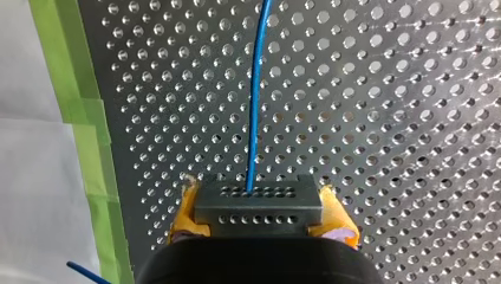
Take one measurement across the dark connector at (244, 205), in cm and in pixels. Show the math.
Actual span ≈ 4.4 cm
Endpoints: (195, 205), (320, 205)
Apparent span = 320 - 195 = 125 px
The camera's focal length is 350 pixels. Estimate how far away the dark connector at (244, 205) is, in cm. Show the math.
Depth = focal length * actual span / apparent span = 350 * 4.4 / 125 = 12.3 cm
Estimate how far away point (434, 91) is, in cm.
28.0
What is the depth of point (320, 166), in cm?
32.3
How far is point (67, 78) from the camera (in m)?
0.347
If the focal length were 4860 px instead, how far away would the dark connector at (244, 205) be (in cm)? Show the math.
Depth = focal length * actual span / apparent span = 4860 * 4.4 / 125 = 171.1 cm
